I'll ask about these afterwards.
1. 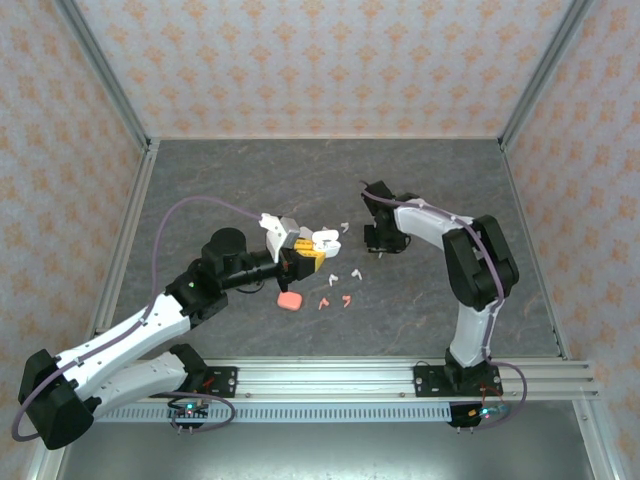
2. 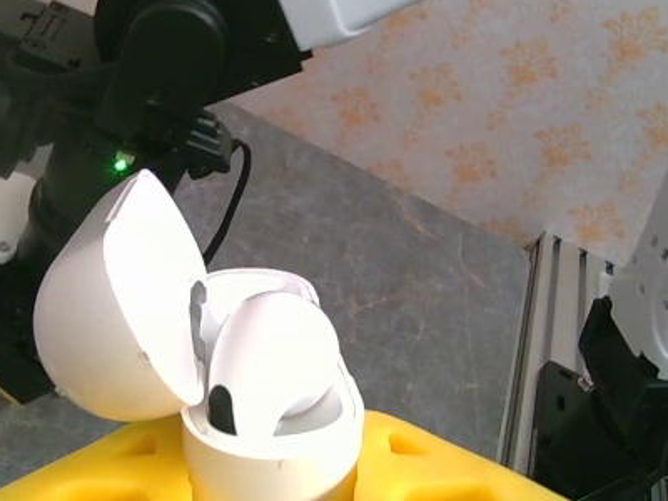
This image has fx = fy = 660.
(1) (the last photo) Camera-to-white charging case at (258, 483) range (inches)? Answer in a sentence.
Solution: By my estimate, the white charging case at (258, 483) is 2.7in from the camera.
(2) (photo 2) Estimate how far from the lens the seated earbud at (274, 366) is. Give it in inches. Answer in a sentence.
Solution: The depth at the seated earbud at (274, 366) is 3.0in.
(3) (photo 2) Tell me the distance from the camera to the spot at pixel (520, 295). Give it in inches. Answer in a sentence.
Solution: Looking through the camera, the spot at pixel (520, 295) is about 25.0in away.
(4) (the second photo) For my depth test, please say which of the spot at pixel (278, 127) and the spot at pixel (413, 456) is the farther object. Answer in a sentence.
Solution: Between the spot at pixel (278, 127) and the spot at pixel (413, 456), the one lying at greater depth is the spot at pixel (278, 127).
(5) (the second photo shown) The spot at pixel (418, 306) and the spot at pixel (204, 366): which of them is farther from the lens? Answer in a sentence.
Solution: Of the two, the spot at pixel (418, 306) and the spot at pixel (204, 366), the farther is the spot at pixel (418, 306).
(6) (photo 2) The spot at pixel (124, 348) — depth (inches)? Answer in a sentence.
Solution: The spot at pixel (124, 348) sits 2.5in from the camera.
